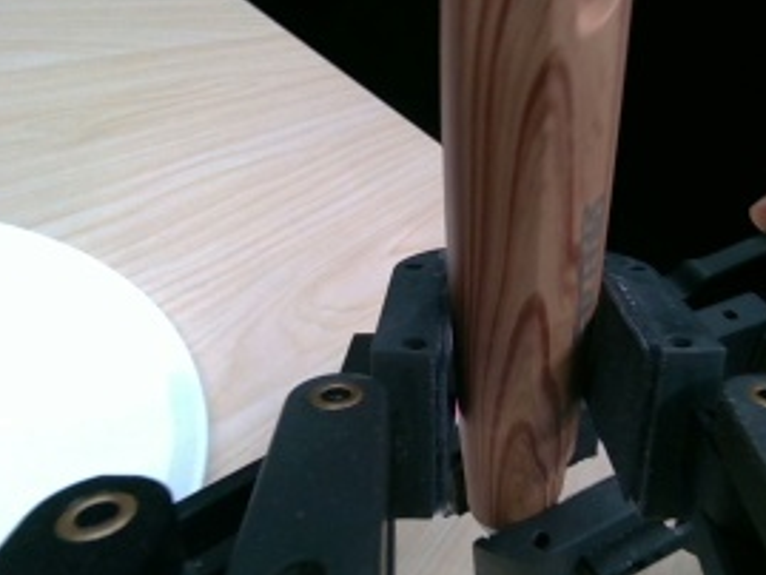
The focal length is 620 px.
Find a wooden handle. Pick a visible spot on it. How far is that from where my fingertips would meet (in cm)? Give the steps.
Where the fingertips would meet: pixel (530, 346), depth ~ 11.4 cm
Wooden handle: pixel (533, 15), depth ~ 7.1 cm
Ahead = object depth - fingertip depth = 7.1 - 11.4 = -4.3 cm
Right of the fingertips ~ -0.3 cm
Down from the fingertips ~ -4.1 cm
Distance = sqrt(ahead**2 + right**2 + down**2) = sqrt((-4.3)**2 + (-0.3)**2 + (-4.1)**2) = 5.9 cm
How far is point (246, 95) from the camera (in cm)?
42.4
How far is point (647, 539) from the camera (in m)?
0.119
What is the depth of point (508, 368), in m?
0.094
